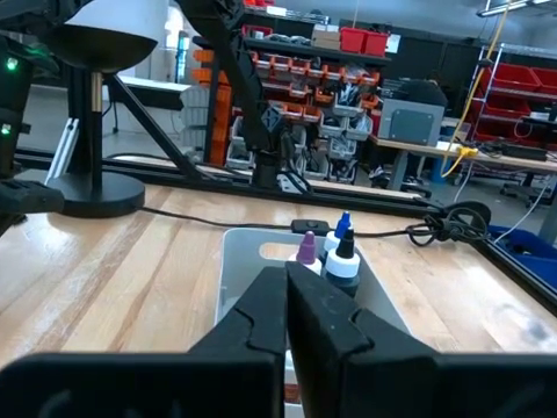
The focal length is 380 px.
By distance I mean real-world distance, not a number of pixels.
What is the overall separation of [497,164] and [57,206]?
243.1 cm

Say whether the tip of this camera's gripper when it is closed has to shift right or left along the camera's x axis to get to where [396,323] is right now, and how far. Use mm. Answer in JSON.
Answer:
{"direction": "right", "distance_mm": 86}

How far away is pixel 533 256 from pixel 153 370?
289.6cm

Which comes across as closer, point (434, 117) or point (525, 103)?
point (434, 117)

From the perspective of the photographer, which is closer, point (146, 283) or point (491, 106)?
point (146, 283)

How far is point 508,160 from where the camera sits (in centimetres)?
227.0

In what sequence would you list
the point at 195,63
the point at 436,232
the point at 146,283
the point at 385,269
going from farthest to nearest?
the point at 195,63 → the point at 436,232 → the point at 385,269 → the point at 146,283

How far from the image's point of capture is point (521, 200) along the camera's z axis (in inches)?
147.71

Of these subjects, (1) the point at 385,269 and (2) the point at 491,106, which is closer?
(1) the point at 385,269

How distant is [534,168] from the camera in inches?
90.57

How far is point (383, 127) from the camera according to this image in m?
2.23

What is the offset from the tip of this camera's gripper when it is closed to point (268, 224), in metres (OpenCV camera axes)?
(-0.019, 0.007, 0.511)

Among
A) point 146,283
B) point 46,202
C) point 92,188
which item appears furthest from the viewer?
point 92,188

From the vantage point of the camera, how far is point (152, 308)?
37.0 cm

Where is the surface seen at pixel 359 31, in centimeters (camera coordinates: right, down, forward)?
(43.4, -96.5, 210.2)

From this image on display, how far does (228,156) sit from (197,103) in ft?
1.54

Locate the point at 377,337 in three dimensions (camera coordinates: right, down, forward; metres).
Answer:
(0.017, 0.022, 0.065)

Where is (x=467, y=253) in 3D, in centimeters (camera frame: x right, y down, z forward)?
(30.3, 7.3, 63.6)

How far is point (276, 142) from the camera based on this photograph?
704 mm

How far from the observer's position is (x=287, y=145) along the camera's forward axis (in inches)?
28.11

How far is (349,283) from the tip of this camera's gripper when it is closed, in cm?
22.5

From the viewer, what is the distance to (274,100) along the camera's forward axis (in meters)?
2.20

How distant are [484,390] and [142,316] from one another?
0.36m

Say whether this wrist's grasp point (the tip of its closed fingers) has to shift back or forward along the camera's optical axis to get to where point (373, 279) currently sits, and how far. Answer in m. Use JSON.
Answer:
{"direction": "forward", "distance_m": 0.231}

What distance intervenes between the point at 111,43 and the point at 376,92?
6.442 feet

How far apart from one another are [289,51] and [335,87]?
328mm

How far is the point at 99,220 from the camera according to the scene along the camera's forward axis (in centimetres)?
53.5
